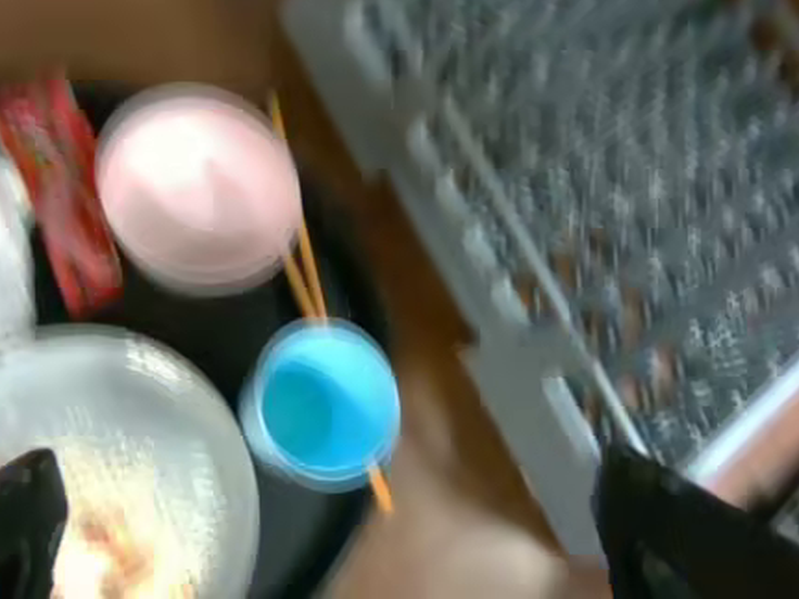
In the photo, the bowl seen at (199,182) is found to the left of the gripper.
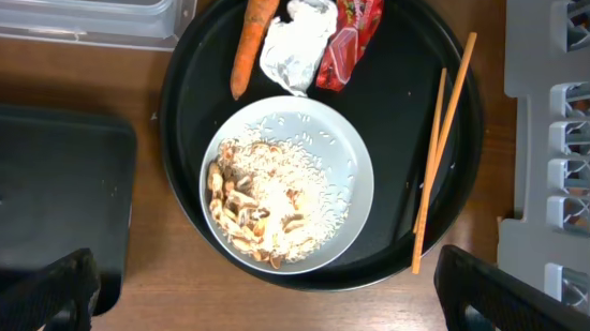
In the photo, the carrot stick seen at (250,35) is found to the left of the gripper.
